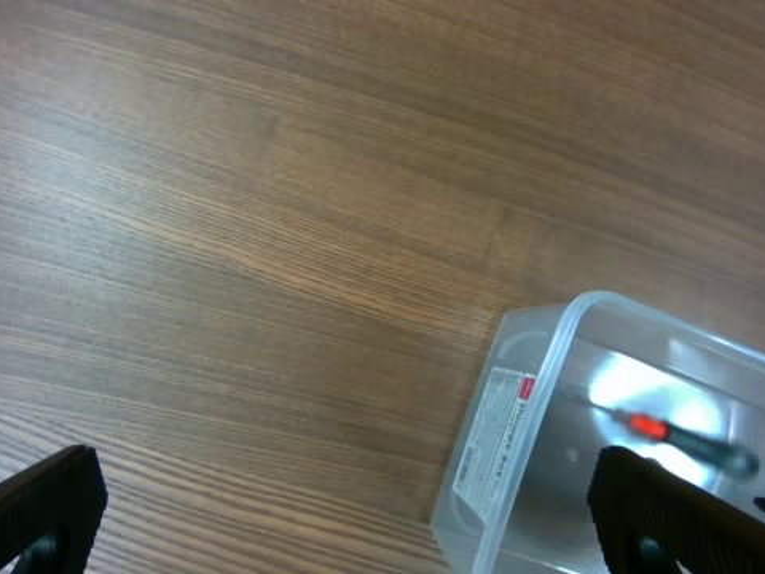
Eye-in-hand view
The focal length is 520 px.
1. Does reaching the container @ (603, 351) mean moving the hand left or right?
right
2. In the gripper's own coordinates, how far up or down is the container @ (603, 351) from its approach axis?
Down 12.7 centimeters
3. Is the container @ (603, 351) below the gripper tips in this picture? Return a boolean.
False
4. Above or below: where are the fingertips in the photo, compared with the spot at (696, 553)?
Above
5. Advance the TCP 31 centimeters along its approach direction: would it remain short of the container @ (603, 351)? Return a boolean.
False
